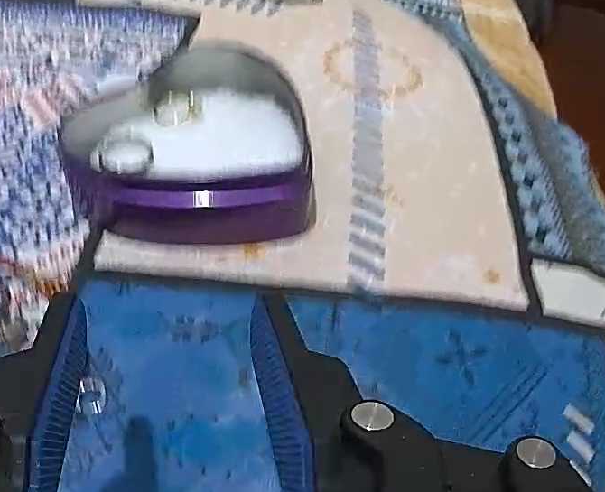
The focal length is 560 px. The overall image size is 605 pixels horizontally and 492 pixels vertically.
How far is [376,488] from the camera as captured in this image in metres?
0.073

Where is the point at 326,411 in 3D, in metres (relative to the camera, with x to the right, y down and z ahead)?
(0.005, 0.026, 0.088)

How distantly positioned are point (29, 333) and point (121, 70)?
166 millimetres

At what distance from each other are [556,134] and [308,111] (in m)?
0.154

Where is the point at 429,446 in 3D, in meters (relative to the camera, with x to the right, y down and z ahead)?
(0.020, 0.030, 0.079)

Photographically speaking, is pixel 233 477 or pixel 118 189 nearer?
pixel 233 477

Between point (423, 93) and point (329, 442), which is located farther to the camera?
point (423, 93)

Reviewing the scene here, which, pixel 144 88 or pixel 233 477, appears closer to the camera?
pixel 233 477

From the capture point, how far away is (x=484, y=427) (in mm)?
164

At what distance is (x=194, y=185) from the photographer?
0.185m

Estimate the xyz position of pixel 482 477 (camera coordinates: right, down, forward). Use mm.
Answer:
(30, 36, 79)

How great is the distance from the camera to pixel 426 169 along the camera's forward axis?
0.784 feet

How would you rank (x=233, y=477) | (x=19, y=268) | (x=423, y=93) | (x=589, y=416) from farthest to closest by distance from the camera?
(x=423, y=93) → (x=19, y=268) → (x=589, y=416) → (x=233, y=477)

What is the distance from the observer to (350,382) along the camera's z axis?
95 millimetres

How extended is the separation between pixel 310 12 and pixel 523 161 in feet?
0.532

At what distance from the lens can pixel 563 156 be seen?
0.288 metres

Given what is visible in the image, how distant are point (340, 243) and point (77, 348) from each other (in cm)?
12.2

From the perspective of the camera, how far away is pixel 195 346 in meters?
0.178

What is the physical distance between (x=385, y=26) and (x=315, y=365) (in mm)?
278

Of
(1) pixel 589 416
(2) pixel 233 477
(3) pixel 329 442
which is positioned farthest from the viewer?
(1) pixel 589 416

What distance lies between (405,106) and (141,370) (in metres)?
0.177

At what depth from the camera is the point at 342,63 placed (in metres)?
0.287

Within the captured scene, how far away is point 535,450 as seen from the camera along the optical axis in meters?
0.079
